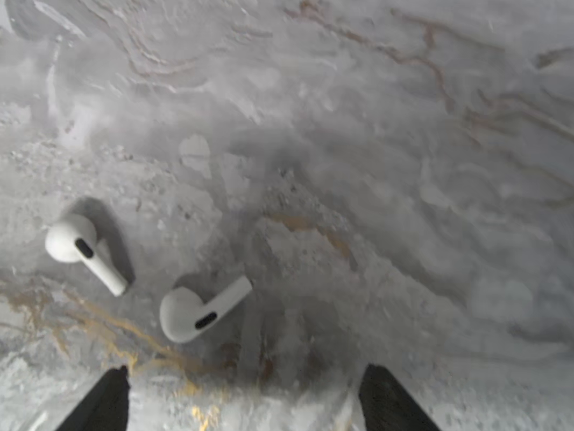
What's the depth to the spot at (x=516, y=231)? Report lengths in inches. Use a full sentence. Answer: Seen from the camera, the spot at (x=516, y=231) lies at a depth of 5.8 inches.
Please determine how far apart the spot at (x=541, y=238) and the spot at (x=271, y=340) are. Report lengths in inches. Use a full sentence. Answer: The vector from the spot at (x=541, y=238) to the spot at (x=271, y=340) has a length of 4.2 inches.
What is the Euclidean distance between the spot at (x=481, y=54) and the spot at (x=516, y=231)? Report lengths in inches. Use a full sentence. Answer: The estimated distance from the spot at (x=516, y=231) to the spot at (x=481, y=54) is 2.6 inches.
